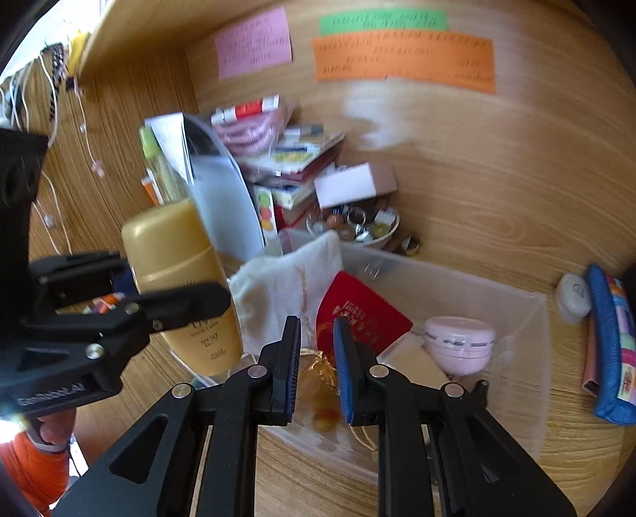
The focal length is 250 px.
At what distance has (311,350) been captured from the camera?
0.194 metres

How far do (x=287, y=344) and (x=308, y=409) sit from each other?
0.122 metres

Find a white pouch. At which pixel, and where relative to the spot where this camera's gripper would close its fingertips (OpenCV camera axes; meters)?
(278, 294), offset (-0.029, -0.013, 0.059)

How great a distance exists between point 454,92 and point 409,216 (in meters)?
0.172

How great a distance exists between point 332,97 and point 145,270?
0.923 ft

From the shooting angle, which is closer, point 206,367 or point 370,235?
point 206,367

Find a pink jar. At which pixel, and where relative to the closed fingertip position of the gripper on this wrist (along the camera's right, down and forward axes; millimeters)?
(458, 344), offset (98, 18, 12)

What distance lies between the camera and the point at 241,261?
34.1cm

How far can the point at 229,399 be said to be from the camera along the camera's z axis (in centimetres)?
6.4

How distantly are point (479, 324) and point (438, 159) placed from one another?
7.28 inches

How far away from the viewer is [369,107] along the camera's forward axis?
240mm

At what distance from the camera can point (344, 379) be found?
0.079 meters

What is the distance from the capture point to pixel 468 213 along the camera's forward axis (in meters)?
0.252

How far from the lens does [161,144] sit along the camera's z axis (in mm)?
248

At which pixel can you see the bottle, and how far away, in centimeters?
(177, 248), 9.6 centimeters

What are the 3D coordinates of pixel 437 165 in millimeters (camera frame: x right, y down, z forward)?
(142, -114, 241)

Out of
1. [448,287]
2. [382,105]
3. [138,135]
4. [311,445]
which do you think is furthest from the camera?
[138,135]

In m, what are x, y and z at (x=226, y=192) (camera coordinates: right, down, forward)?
(-0.104, -0.086, 0.270)

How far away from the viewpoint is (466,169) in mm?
223

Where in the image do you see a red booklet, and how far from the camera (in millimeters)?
(361,313), 186 millimeters

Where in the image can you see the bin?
(536,318)

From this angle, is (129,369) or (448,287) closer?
(448,287)
